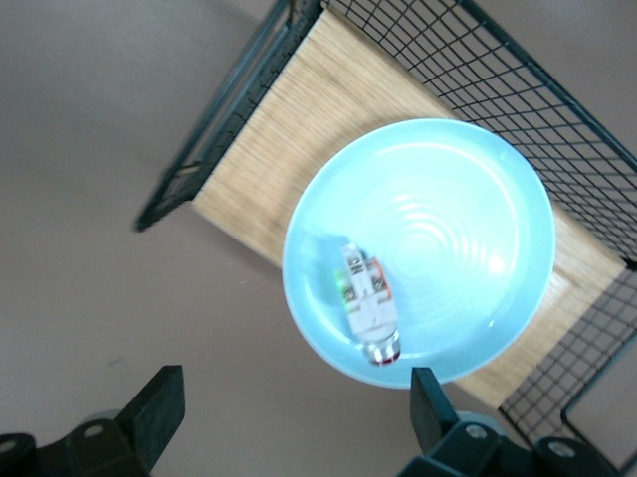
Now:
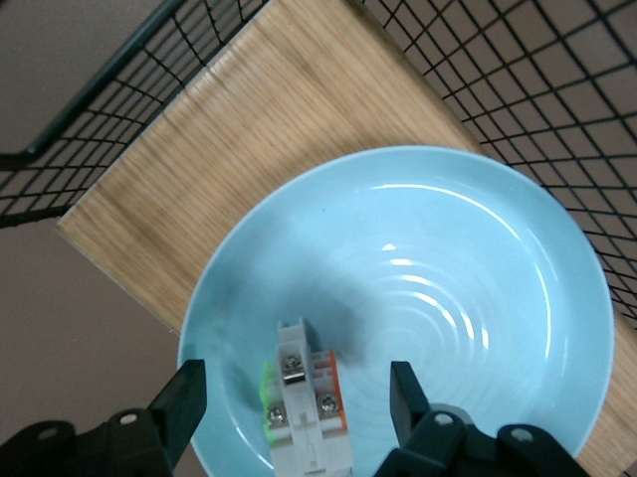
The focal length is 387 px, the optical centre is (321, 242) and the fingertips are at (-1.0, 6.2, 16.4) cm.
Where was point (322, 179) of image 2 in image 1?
[354, 150]
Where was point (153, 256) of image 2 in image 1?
[254, 215]
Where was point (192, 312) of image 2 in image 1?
[287, 248]
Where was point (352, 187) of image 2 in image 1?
[374, 152]
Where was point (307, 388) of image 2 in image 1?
[365, 275]
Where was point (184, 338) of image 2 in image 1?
[285, 266]
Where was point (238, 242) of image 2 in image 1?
[308, 200]
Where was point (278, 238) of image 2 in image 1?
[331, 193]
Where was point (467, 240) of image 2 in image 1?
[452, 176]
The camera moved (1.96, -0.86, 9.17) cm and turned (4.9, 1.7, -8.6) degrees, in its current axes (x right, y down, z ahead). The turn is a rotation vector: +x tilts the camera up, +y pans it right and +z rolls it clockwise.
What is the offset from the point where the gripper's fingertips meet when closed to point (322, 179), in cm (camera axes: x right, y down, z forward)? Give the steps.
Match in image 1: (354, 150)
Lens distortion: small
Corrected for the turn = (354, 150) rotated by (-4.9, -1.7, 8.6) degrees = (353, 189)
Shift in x = 353 - 322 = 31 px
Pixels from centre = 353 - 321 = 32 px
Depth = (focal length × move right - pixels from centre × move ahead) / shift = (387 × 1.96 - 32 × 9.17) / 31 = (758.52 - 293.44) / 31 = 465.08 / 31 = 15.0 cm
Right of the camera = (x - centre x) × depth / focal length = (322 - 321) × 15.0 / 387 = 0.0 cm
Down from the camera = (y - centre y) × depth / focal length = (179 - 242) × 15.0 / 387 = -2.4 cm
From the fingertips = (right, down, depth) - fingertips = (0.0, -2.4, 15.0) - (-1.0, 6.2, 16.4) = (1.0, -8.6, -1.4) cm
Would closing now pinch that exact spot? no
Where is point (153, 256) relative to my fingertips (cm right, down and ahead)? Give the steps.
Match in image 1: (254, 215)
Lens distortion: small
Corrected for the turn = (254, 215) rotated by (-4.9, -1.7, 8.6) degrees = (245, 237)
Shift in x = 245 - 153 = 92 px
Pixels from centre = 245 - 321 = -76 px
Depth = (focal length × move right - pixels from centre × move ahead) / shift = (387 × 1.96 - (-76) × 9.17) / 92 = (758.52 - (-696.92)) / 92 = 1455.44 / 92 = 15.8 cm
Right of the camera = (x - centre x) × depth / focal length = (153 - 321) × 15.8 / 387 = -6.9 cm
Down from the camera = (y - centre y) × depth / focal length = (256 - 242) × 15.8 / 387 = 0.6 cm
From the fingertips = (right, down, depth) - fingertips = (-6.9, 0.6, 15.8) - (-1.0, 6.2, 16.4) = (-5.9, -5.6, -0.6) cm
Would closing now pinch that exact spot? no
